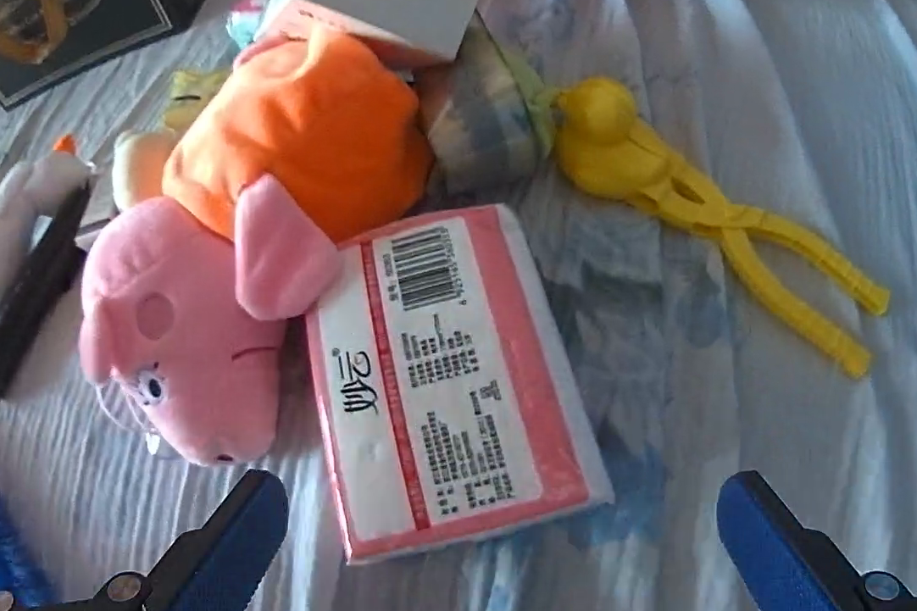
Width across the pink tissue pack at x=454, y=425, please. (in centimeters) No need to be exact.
approx. 8 cm
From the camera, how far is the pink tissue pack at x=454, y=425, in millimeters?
approx. 158 mm
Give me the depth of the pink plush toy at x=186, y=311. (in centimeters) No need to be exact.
approx. 17 cm
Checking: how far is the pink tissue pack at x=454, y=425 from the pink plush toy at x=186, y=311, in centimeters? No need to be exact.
approx. 11 cm
